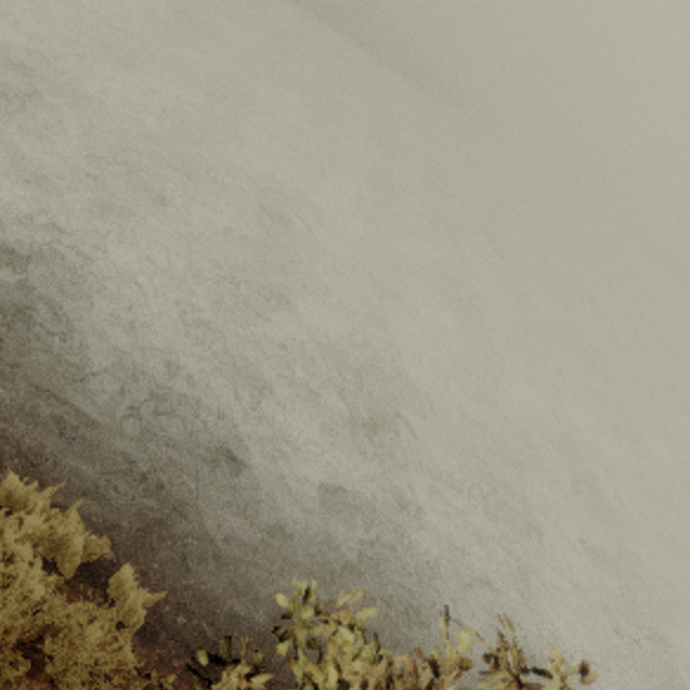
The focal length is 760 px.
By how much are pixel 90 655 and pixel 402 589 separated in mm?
3815

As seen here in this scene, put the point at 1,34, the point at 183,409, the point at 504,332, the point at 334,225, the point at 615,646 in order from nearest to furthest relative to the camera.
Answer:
the point at 183,409 → the point at 615,646 → the point at 1,34 → the point at 334,225 → the point at 504,332

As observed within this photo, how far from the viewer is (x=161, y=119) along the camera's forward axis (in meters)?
14.1

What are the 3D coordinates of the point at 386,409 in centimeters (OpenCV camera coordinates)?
(58, 90, 1094)

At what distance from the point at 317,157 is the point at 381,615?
1406 cm

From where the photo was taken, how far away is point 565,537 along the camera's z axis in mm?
11639

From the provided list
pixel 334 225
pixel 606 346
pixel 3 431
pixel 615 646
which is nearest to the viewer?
pixel 3 431

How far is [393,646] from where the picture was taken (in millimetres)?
7223

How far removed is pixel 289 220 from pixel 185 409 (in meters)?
7.26

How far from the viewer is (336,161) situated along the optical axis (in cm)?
2018

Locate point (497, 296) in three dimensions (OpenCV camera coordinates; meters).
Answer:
(4.07, -1.36, 20.36)

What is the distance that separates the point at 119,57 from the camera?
1519 centimetres

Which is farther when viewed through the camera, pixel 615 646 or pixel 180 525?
pixel 615 646

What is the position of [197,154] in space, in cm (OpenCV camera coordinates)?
(-278, -359, 1389)

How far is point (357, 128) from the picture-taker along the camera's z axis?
82.4 feet

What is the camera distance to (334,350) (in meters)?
11.3

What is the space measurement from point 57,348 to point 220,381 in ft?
6.56

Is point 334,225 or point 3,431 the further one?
point 334,225

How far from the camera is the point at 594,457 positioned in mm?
15541

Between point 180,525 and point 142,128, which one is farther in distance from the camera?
point 142,128

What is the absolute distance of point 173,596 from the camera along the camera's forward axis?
5.98 meters
